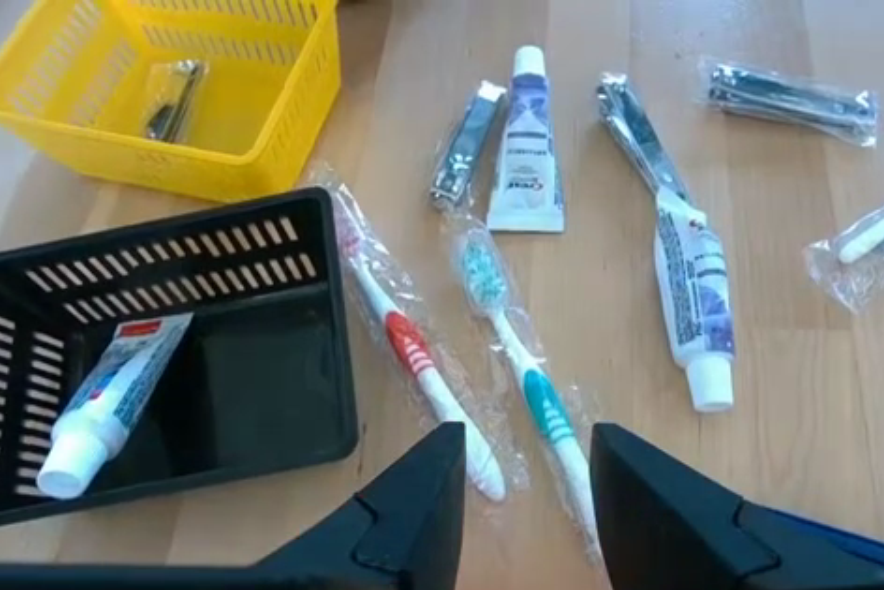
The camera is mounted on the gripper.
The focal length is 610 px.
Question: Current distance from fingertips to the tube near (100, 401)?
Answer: 18.7 cm.

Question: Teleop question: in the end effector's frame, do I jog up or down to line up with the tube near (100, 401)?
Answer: Down.

